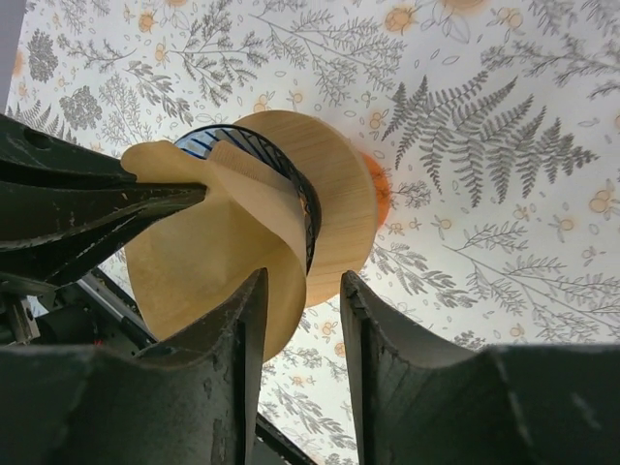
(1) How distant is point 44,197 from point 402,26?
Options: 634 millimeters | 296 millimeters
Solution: 296 millimeters
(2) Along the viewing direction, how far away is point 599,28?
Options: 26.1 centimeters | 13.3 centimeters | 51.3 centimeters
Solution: 26.1 centimeters
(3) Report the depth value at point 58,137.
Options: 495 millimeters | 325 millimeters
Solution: 495 millimeters
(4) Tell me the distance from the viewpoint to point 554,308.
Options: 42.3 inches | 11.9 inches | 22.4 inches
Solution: 11.9 inches
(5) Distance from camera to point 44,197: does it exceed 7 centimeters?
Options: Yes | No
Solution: Yes
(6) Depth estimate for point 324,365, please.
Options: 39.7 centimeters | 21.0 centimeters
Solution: 39.7 centimeters
